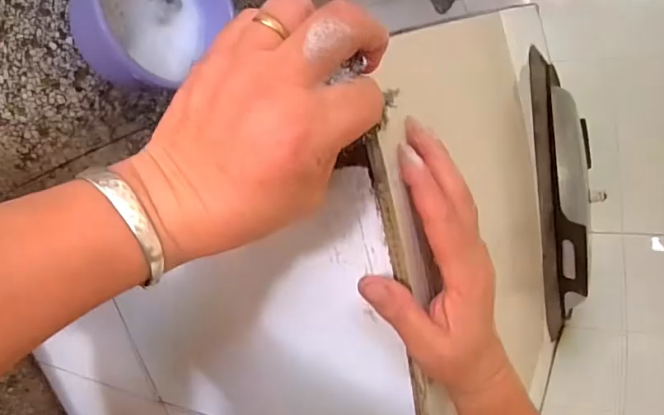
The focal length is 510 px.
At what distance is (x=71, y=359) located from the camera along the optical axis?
602mm

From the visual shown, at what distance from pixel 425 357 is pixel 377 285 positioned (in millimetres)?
57

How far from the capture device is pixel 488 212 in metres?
0.71

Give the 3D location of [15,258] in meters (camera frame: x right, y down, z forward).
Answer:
(-0.124, 0.017, 0.172)

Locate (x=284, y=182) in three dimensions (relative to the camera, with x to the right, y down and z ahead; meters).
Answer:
(-0.019, -0.010, 0.208)

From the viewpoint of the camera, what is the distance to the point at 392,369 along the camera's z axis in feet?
1.11

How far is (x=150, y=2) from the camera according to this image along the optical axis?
90.8 cm

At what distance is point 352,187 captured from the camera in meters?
0.30

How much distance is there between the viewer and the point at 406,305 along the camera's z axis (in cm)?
29.0

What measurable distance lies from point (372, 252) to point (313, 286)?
5.6 centimetres

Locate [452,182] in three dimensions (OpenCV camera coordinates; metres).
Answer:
(0.076, -0.017, 0.311)

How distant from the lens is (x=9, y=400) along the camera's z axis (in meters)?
0.63

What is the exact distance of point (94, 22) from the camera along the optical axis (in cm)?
73.2

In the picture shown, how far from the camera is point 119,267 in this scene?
20.2 centimetres
